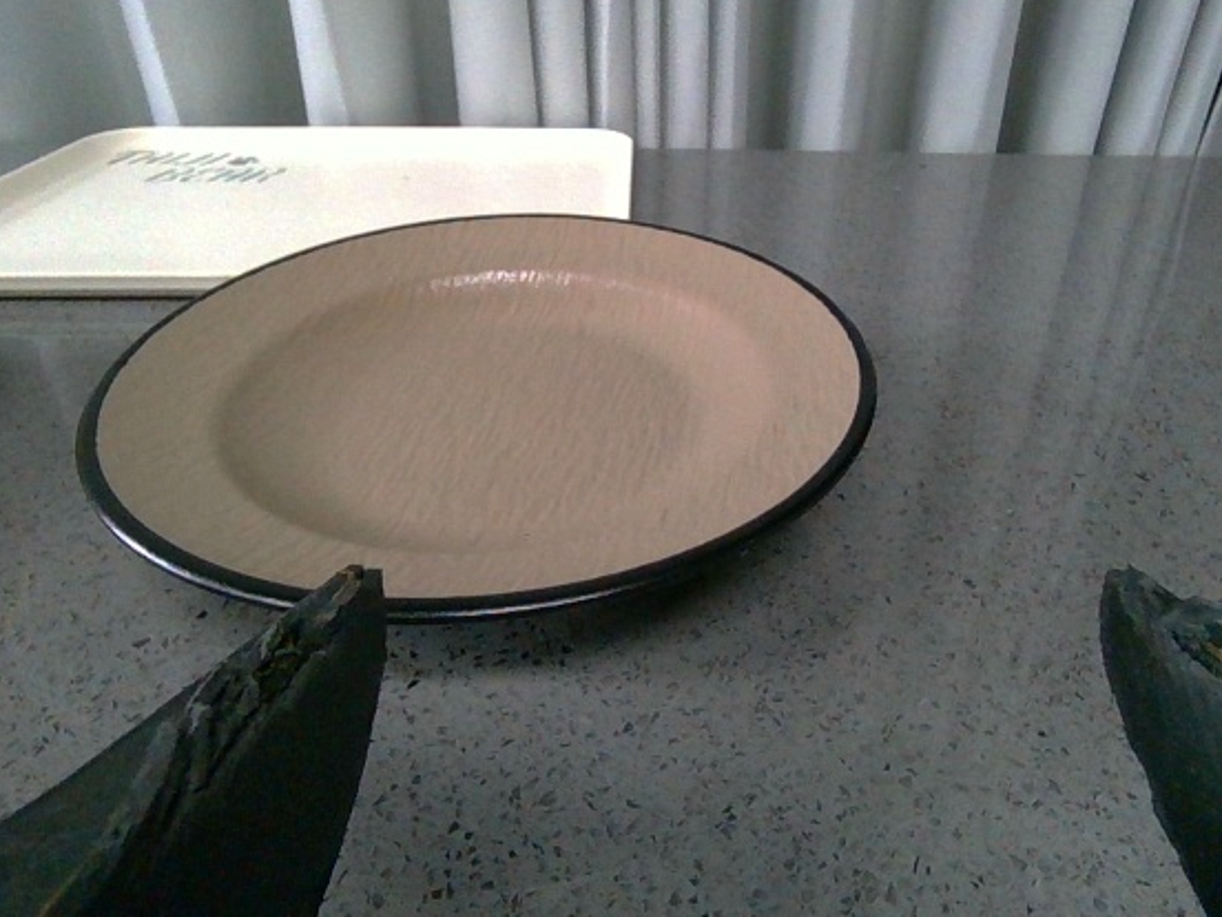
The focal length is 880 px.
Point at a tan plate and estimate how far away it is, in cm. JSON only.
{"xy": [514, 413], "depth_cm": 29.5}
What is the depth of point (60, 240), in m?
0.484
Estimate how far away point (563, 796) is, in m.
0.192
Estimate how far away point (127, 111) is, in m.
0.690
